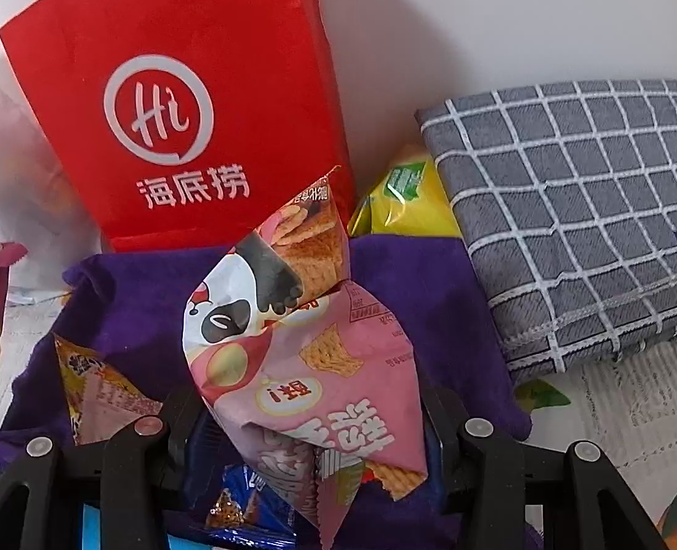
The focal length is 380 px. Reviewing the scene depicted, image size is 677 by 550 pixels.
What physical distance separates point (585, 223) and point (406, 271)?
0.470 feet

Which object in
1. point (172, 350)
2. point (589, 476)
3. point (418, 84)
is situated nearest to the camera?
point (589, 476)

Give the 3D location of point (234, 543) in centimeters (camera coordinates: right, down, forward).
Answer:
(-4.2, 11.6, 12.9)

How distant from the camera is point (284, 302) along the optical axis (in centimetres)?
9.0

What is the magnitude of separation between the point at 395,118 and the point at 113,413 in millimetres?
327

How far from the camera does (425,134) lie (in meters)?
0.29

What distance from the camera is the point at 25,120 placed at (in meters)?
0.25

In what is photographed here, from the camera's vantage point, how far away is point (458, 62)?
0.938ft

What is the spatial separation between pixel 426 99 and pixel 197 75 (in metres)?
0.20

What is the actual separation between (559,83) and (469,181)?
0.15 meters

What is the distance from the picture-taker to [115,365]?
26.3 cm

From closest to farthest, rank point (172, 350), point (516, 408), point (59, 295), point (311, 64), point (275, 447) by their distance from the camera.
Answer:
point (275, 447) < point (516, 408) < point (311, 64) < point (172, 350) < point (59, 295)

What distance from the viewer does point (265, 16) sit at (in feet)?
0.58

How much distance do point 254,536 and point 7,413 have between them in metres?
0.23

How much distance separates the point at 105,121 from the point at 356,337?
244mm

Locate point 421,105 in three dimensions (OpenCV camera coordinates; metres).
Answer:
(0.077, -0.152, 0.316)

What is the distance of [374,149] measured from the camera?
1.141 feet

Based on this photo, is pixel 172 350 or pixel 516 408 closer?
pixel 516 408

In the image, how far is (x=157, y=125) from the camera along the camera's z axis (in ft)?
0.73

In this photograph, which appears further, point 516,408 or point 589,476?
point 516,408

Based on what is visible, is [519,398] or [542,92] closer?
[519,398]

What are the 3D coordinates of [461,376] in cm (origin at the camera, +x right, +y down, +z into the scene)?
(6.9, 5.8, 20.2)

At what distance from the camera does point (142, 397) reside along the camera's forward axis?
0.22 m
